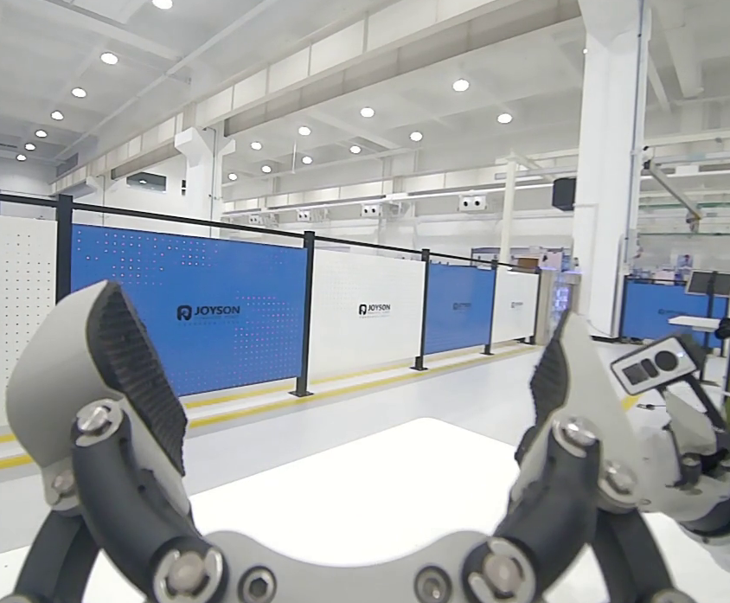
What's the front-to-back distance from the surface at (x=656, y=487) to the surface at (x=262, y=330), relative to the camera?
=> 2.40 m
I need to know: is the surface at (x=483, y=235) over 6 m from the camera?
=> yes
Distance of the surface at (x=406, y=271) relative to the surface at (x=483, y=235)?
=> 5.26 m
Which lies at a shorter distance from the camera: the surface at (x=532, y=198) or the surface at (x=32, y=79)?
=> the surface at (x=532, y=198)
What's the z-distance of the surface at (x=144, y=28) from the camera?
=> 9.36 m
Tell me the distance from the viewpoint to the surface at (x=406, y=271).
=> 3.76 m
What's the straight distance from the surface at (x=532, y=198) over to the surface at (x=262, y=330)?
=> 7.08 m
